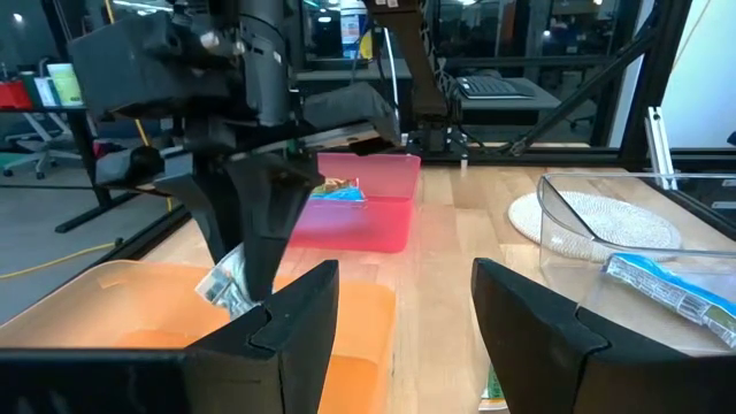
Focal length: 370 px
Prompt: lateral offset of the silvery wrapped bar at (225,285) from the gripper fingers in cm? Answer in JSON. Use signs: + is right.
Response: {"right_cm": -8.6}

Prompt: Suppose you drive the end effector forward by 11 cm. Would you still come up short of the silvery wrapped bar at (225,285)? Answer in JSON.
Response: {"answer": false}

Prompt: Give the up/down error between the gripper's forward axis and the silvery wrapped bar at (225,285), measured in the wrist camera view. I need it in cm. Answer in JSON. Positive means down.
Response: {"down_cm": 4.7}

